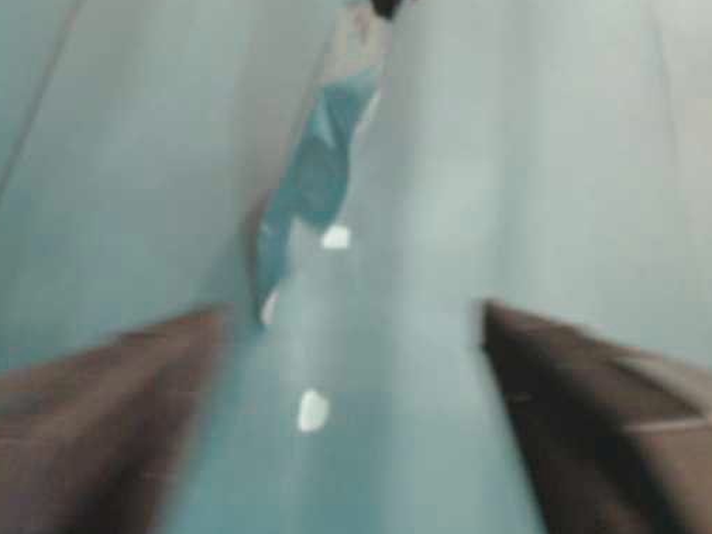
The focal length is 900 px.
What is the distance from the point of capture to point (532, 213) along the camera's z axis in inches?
17.02

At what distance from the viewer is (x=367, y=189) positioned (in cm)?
42.4

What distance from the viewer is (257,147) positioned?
16.33 inches

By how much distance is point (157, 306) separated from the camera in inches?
14.05

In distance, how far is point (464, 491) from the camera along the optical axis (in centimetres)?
35.5

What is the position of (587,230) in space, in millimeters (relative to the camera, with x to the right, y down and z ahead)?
(112, -18, 433)

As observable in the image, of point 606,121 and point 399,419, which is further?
point 606,121

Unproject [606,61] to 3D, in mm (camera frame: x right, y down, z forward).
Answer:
(145, -119, 513)

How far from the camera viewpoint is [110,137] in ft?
1.322

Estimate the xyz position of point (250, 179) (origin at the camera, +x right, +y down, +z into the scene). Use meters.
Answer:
(-0.047, -0.039, 0.403)

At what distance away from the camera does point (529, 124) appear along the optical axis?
0.468m

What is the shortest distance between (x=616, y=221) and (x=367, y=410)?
16.6 cm

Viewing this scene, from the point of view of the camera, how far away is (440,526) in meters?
0.345

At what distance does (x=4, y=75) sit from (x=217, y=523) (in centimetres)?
22.9

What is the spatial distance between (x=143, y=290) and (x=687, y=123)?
1.036 feet

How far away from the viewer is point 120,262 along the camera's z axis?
1.199 feet

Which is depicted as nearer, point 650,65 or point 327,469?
point 327,469

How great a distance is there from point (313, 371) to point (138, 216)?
3.90 inches

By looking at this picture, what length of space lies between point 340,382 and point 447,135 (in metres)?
0.151

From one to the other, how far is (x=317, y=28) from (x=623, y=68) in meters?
0.179

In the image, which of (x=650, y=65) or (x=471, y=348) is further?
(x=650, y=65)
